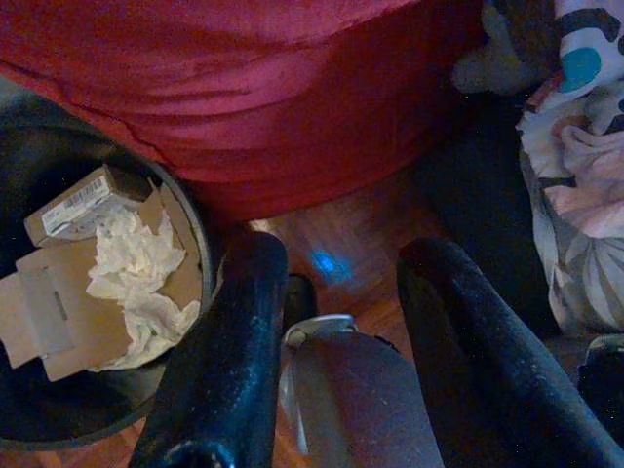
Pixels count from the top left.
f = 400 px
The black bin @ (203, 243) lies at roughly 13.6 inches from the camera.
Of pixel (615, 75) and pixel (359, 54), the shallower in depth is pixel (615, 75).
Checking pixel (85, 110) against pixel (410, 115), the one with less depth is pixel (85, 110).
